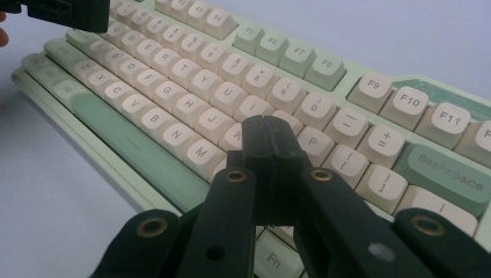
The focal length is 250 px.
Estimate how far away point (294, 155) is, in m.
0.076
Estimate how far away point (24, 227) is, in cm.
14.7
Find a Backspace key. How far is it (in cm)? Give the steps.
Location: (448, 174)
Edges: (436, 194), (453, 159)
Apparent span = sqrt((453 - 436)^2 + (194 - 159)^2) = 39 px
True span: about 1.8 cm
Depth = focal length * true span / apparent span = 250 * 1.8 / 39 = 11.5 cm
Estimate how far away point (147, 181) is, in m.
0.133
